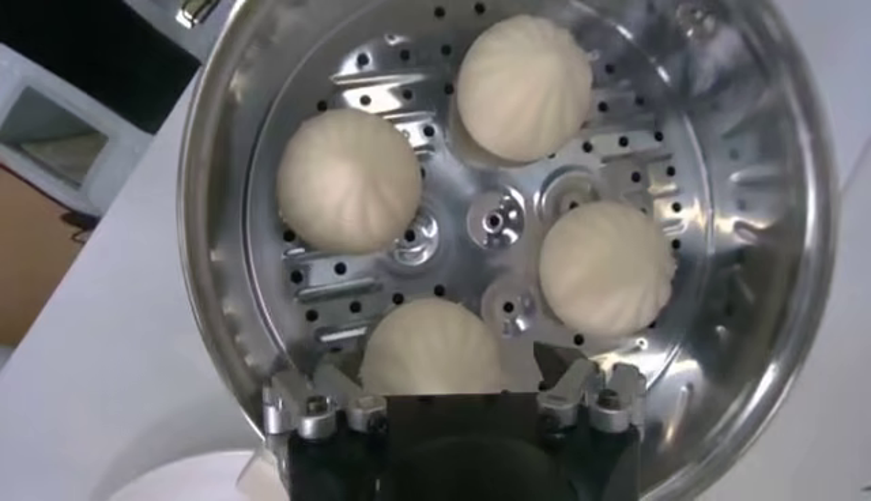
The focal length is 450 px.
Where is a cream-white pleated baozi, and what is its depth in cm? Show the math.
Position in the image: (349, 169)
Edge pixels: (278, 181), (421, 181)
Size in pixels = 421 - 278 = 143 px
Actual size ≈ 6.8 cm
Distance = focal length * actual size / size in pixels = 450 * 6.8 / 143 = 21.4 cm
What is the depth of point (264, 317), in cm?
23.3
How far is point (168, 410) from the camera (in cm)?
38.3
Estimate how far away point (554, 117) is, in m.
0.23
